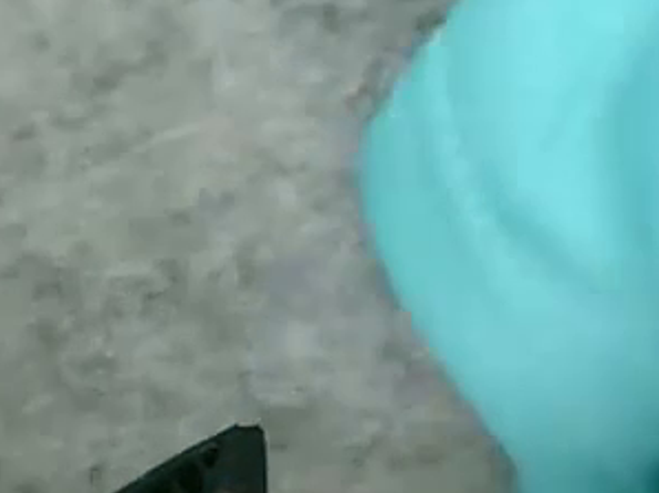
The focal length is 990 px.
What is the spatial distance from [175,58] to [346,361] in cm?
4.1

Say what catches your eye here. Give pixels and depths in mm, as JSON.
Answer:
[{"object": "teal shirt", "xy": [640, 273], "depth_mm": 109}]

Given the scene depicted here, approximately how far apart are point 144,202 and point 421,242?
32 mm

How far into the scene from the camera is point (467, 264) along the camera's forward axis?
11.0 centimetres

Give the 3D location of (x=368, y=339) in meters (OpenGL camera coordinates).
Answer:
(0.005, -0.011, -0.119)

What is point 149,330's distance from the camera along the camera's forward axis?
120 millimetres

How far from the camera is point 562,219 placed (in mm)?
107

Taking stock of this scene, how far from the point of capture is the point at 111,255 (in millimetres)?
116

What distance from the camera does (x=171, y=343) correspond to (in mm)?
121

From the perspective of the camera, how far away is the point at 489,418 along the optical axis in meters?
0.12

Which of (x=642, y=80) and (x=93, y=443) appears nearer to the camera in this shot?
(x=642, y=80)

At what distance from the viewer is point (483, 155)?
10.6cm

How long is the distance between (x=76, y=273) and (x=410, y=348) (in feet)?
0.13

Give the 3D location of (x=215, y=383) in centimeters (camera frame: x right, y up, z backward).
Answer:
(-1.4, -1.7, -12.3)

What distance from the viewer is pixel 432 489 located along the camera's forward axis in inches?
5.01

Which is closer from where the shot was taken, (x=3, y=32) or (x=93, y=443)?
(x=3, y=32)
